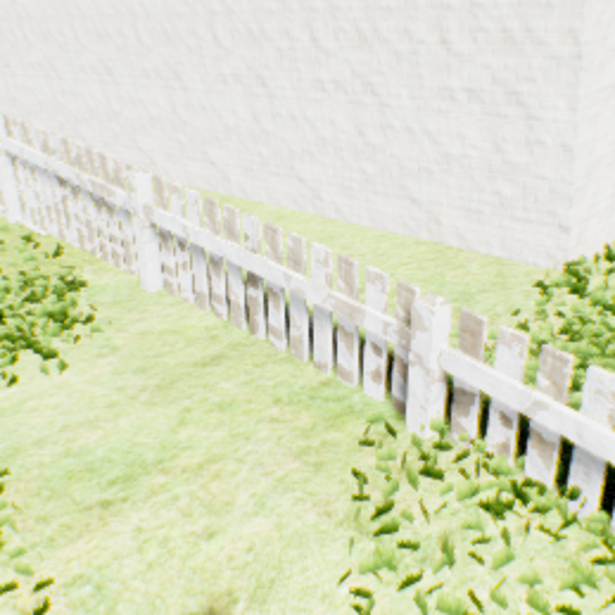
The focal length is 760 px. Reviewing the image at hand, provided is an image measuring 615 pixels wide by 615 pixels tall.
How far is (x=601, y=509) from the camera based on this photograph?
315 cm

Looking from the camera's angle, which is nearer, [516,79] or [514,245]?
[516,79]

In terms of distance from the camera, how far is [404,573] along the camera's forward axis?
289 centimetres

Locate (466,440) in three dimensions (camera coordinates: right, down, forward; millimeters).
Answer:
(732, 613, 3513)

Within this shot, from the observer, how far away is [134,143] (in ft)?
28.3

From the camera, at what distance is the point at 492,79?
5.19 m

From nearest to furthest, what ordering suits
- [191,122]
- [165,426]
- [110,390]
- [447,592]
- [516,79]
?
[447,592]
[165,426]
[110,390]
[516,79]
[191,122]

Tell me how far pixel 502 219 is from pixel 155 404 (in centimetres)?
290

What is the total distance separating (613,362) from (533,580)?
1.53 meters

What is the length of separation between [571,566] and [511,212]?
10.2ft

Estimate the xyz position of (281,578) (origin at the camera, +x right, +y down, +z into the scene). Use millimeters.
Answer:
(-102, 1051, 2961)

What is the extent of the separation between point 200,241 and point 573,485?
8.74 feet

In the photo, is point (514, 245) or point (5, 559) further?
point (514, 245)

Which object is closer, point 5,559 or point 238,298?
point 5,559

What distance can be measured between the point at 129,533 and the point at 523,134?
363 centimetres

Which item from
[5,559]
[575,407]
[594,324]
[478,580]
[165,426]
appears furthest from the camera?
[594,324]

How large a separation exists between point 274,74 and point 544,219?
278 centimetres

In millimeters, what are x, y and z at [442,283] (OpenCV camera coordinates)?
(939, -164, 5283)

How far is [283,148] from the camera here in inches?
272

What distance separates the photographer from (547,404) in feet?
9.85

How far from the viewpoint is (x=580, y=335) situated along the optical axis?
173 inches

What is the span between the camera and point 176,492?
344cm

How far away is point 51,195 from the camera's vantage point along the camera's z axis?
669 cm
